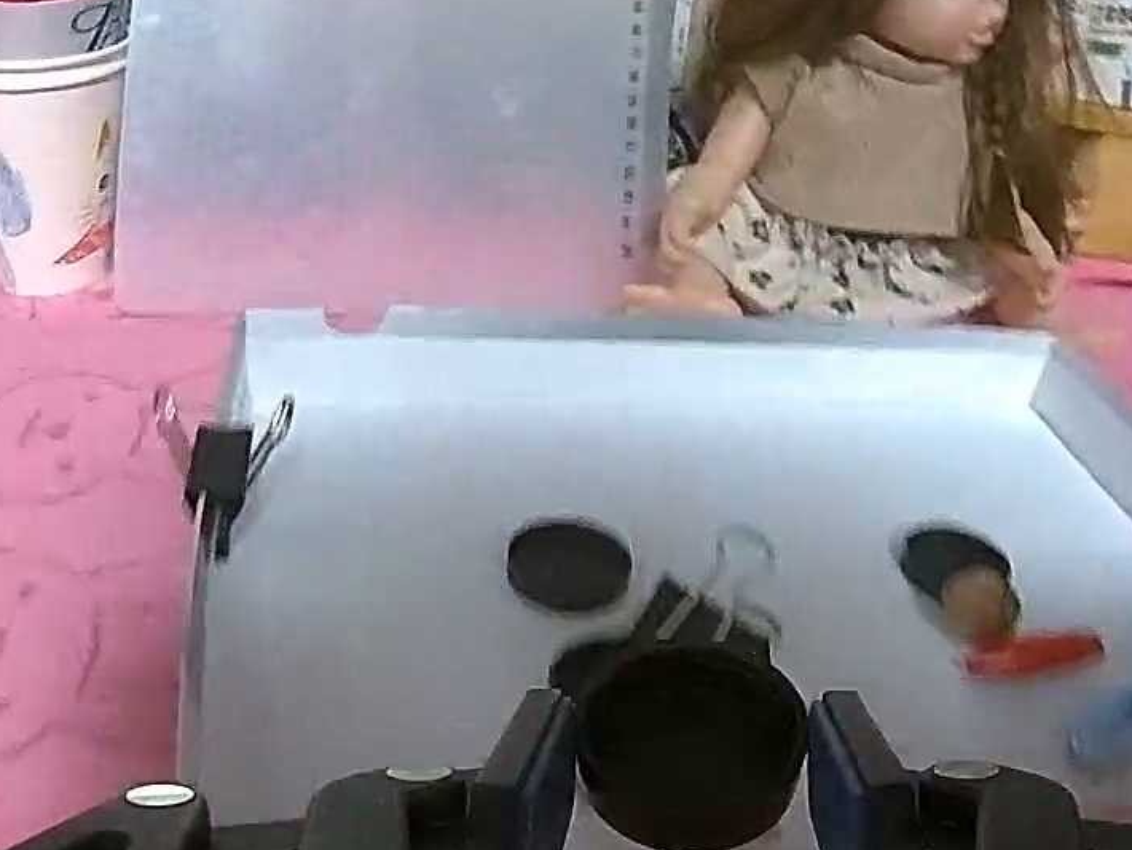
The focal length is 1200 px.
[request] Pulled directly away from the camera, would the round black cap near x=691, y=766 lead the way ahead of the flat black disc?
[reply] no
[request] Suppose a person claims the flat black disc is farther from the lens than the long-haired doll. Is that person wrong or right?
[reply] wrong
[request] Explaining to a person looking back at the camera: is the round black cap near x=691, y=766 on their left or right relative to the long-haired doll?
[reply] right
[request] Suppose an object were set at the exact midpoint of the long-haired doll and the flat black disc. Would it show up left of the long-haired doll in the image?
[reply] yes
